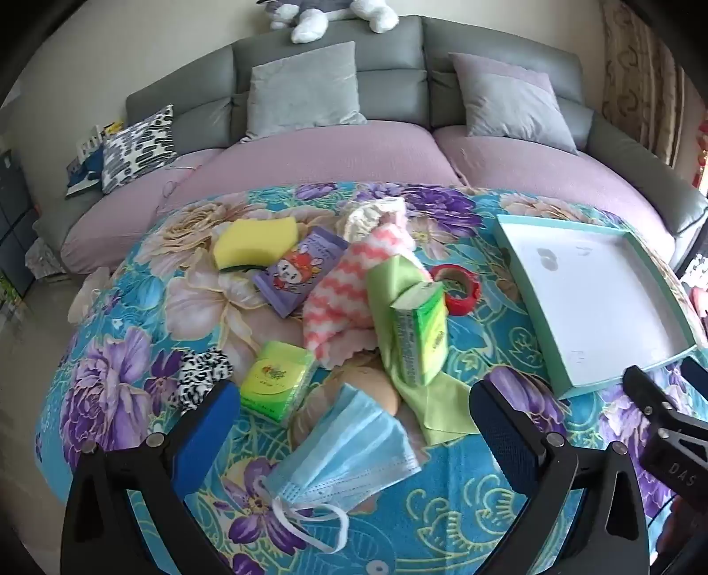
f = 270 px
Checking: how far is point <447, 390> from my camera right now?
approximately 7.4 inches
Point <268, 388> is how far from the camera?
approximately 7.5 inches
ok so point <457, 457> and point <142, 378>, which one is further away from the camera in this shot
point <142, 378>
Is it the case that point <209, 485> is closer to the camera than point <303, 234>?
yes
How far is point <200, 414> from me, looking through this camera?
approximately 3.1 inches
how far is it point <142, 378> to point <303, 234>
approximately 10.4 inches
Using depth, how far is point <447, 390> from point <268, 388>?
approximately 5.3 inches
